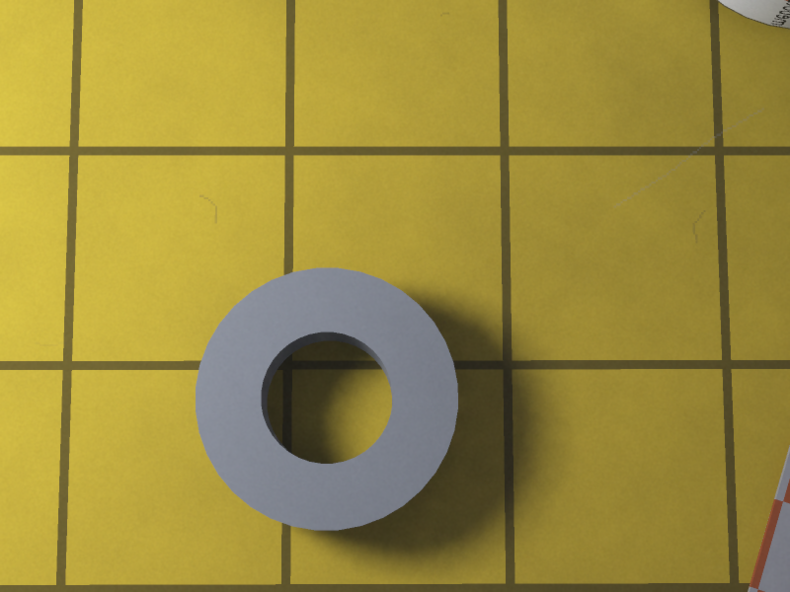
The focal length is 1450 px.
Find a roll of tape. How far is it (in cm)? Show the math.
Location: (294, 327)
Edges: (196, 399), (457, 399)
Size in the image = 457 − 196 = 261 px
Physical size ≈ 6.3 cm
Depth = focal length × physical size ÷ size in the image = 1450 × 6.3 ÷ 261 = 35.0 cm
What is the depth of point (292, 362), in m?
0.371
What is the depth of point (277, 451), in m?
0.349
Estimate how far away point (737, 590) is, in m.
0.364
